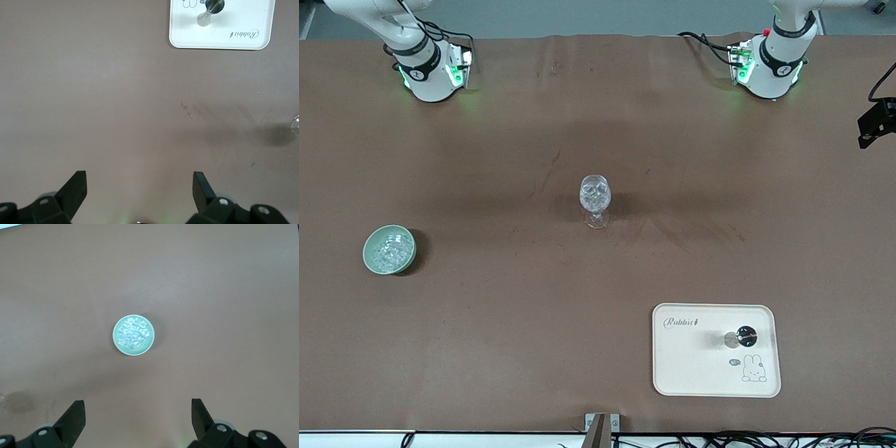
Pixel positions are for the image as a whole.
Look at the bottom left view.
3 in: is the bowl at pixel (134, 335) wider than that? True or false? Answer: True.
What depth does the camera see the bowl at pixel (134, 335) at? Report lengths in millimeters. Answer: 613
